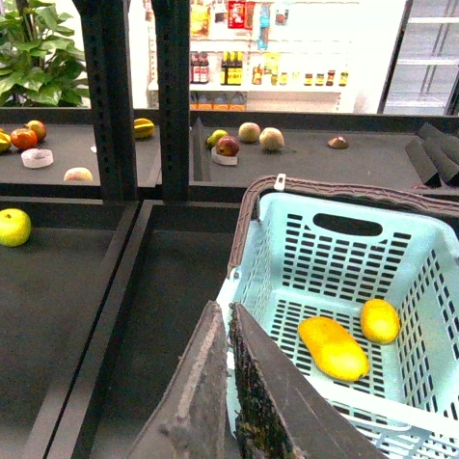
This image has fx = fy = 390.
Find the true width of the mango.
About 6.5 cm.
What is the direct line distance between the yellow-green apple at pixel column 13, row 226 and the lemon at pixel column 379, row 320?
About 73.9 cm.
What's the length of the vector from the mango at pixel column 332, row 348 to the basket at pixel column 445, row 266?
About 18.9 cm.
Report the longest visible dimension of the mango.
About 10.7 cm.
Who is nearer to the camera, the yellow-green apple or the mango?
The mango.
